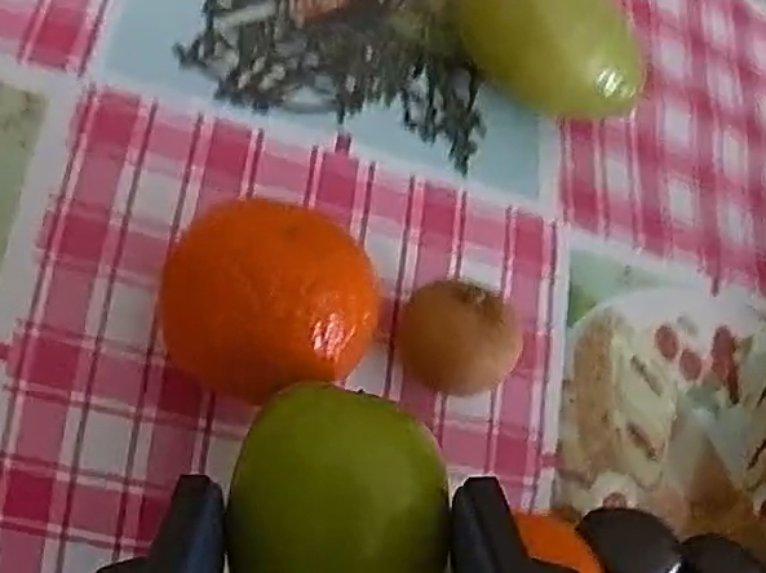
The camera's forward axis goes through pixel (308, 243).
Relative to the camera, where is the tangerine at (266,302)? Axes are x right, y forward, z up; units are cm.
(-1.1, 13.7, -0.3)
